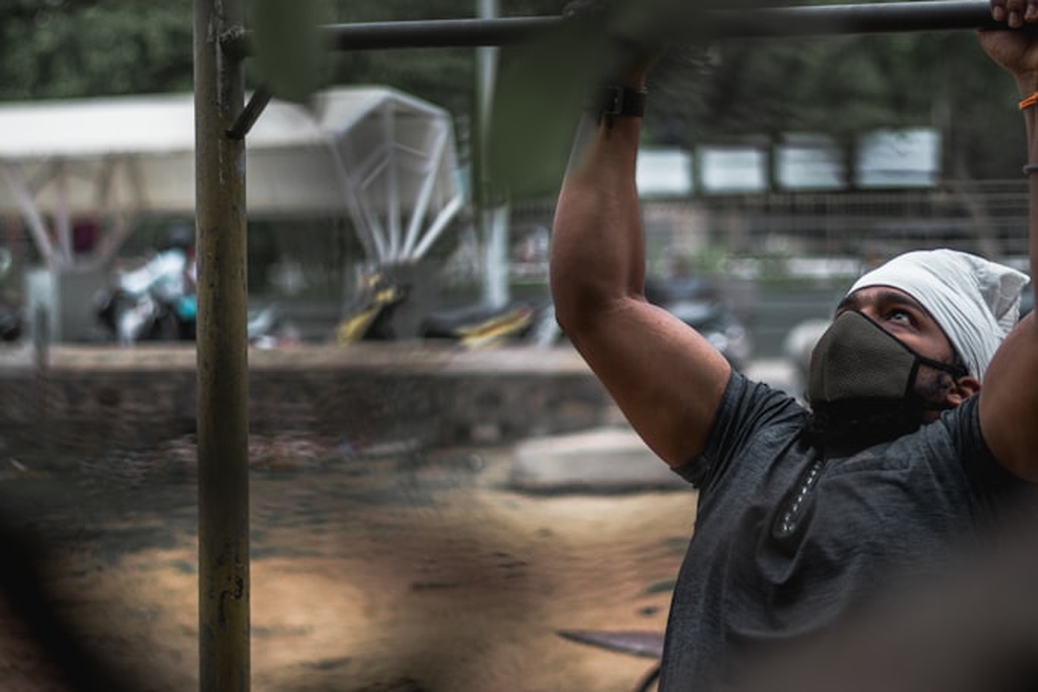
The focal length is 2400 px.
**Say the depth of the man's face mask.
(A) 0.31m
(B) 0.62m
(C) 2.59m
(D) 1.27m**
(C) 2.59m

